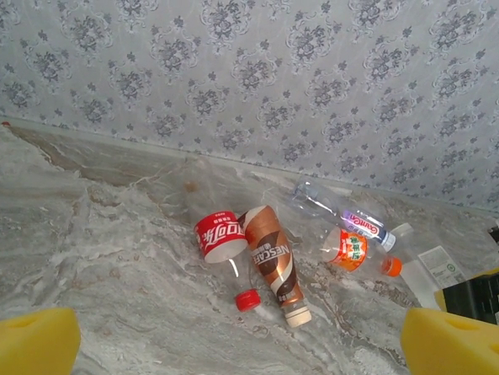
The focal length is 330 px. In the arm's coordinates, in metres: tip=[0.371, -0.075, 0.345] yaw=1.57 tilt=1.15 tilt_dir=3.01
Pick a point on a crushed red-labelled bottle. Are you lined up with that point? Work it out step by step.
Crushed red-labelled bottle: pixel (220, 236)
Where the gripper would land if it went straight down: below the image
Error right in the image: about 0.047 m
Error up in the image: about 0.206 m
Image right, in the arm's axes = (cos(yaw), sin(yaw)) = (cos(1.57), sin(1.57)) = (0.001, 1.000)
Image up, in the arm's axes = (-sin(yaw), cos(yaw)) = (-1.000, 0.001)
Move = error right * image right + error up * image up = 0.047 * (0.001, 1.000) + 0.206 * (-1.000, 0.001) = (-0.206, 0.047) m
Target = tip + move = (0.371, -0.075) + (-0.206, 0.047) = (0.165, -0.028) m
Distance to move = sqrt((-0.206)^2 + 0.047^2) = 0.211 m
Lined up (within 0.02 m)? 0.211 >= 0.02, so no
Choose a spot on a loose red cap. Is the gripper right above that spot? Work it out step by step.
Loose red cap: pixel (247, 299)
Where the gripper would land if it went straight down: below the image
Error right in the image: about 0.088 m
Error up in the image: about 0.133 m
Image right, in the arm's axes = (cos(yaw), sin(yaw)) = (cos(1.57), sin(1.57)) = (0.001, 1.000)
Image up, in the arm's axes = (-sin(yaw), cos(yaw)) = (-1.000, 0.001)
Move = error right * image right + error up * image up = 0.088 * (0.001, 1.000) + 0.133 * (-1.000, 0.001) = (-0.133, 0.088) m
Target = tip + move = (0.371, -0.075) + (-0.133, 0.088) = (0.238, 0.013) m
Distance to move = sqrt((-0.133)^2 + 0.088^2) = 0.159 m
Lined up (within 0.02 m)? 0.159 >= 0.02, so no
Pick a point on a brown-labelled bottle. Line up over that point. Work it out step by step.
Brown-labelled bottle: pixel (274, 265)
Where the gripper would land if it went straight down: below the image
Error right in the image: about 0.123 m
Error up in the image: about 0.180 m
Image right, in the arm's axes = (cos(yaw), sin(yaw)) = (cos(1.57), sin(1.57)) = (0.001, 1.000)
Image up, in the arm's axes = (-sin(yaw), cos(yaw)) = (-1.000, 0.001)
Move = error right * image right + error up * image up = 0.123 * (0.001, 1.000) + 0.180 * (-1.000, 0.001) = (-0.180, 0.123) m
Target = tip + move = (0.371, -0.075) + (-0.180, 0.123) = (0.191, 0.048) m
Distance to move = sqrt((-0.180)^2 + 0.123^2) = 0.218 m
Lined up before the move (within 0.02 m)? 0.218 >= 0.02, so no
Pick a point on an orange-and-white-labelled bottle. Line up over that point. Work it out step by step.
Orange-and-white-labelled bottle: pixel (348, 250)
Where the gripper would land if it went straight down: below the image
Error right in the image: about 0.236 m
Error up in the image: about 0.216 m
Image right, in the arm's axes = (cos(yaw), sin(yaw)) = (cos(1.57), sin(1.57)) = (0.001, 1.000)
Image up, in the arm's axes = (-sin(yaw), cos(yaw)) = (-1.000, 0.001)
Move = error right * image right + error up * image up = 0.236 * (0.001, 1.000) + 0.216 * (-1.000, 0.001) = (-0.216, 0.236) m
Target = tip + move = (0.371, -0.075) + (-0.216, 0.236) = (0.155, 0.161) m
Distance to move = sqrt((-0.216)^2 + 0.236^2) = 0.320 m
Lined up before the move (within 0.02 m)? 0.320 >= 0.02, so no
